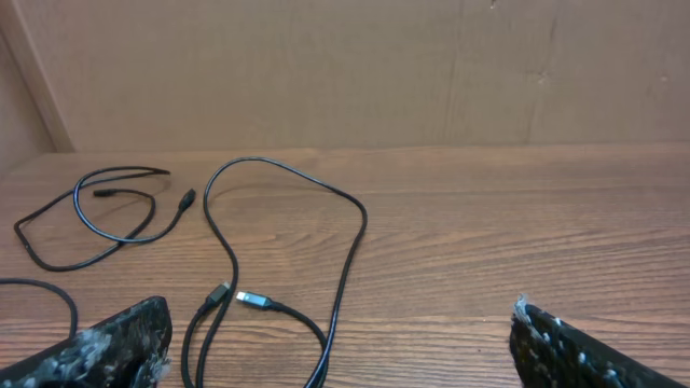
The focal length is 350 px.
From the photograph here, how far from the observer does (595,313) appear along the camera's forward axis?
0.297m

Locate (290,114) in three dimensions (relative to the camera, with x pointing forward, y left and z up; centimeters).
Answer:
(59.8, 9.5, 13.6)

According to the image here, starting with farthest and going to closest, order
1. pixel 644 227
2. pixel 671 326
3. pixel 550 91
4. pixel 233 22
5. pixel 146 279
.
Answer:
pixel 550 91 > pixel 233 22 > pixel 644 227 > pixel 146 279 > pixel 671 326

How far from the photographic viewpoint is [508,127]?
1.986ft

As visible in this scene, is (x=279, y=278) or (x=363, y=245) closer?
(x=279, y=278)

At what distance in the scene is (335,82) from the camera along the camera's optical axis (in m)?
0.570

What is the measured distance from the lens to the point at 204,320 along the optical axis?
11.76 inches

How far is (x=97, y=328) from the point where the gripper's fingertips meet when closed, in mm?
56

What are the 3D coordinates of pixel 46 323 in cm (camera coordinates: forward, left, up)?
(30.0, 26.0, -11.2)

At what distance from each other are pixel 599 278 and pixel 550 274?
0.148 ft

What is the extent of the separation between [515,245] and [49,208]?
59.1cm

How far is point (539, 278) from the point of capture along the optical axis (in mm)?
333

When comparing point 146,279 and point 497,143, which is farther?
point 497,143

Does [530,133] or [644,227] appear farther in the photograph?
[530,133]

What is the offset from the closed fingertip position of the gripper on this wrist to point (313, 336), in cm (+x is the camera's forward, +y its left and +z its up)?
(18.8, 2.6, -8.1)

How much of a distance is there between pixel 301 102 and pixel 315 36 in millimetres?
107

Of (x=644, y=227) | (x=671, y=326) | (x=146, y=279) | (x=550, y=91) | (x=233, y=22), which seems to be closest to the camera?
(x=671, y=326)

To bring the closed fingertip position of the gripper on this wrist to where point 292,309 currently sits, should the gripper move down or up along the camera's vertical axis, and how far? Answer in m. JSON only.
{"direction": "down", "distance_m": 0.066}

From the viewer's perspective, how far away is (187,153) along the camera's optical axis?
617mm

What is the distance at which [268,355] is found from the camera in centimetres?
27.0

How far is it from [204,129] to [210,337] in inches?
16.72

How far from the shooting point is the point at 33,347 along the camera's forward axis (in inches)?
11.02

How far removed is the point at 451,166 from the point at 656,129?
0.388 m

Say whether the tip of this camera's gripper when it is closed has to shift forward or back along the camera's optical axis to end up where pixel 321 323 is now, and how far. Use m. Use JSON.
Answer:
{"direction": "forward", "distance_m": 0.199}

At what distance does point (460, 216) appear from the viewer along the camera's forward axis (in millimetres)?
426

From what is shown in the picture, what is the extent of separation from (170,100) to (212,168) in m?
0.146

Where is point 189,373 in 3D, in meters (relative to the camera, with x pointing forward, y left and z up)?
(0.256, 0.116, -0.132)
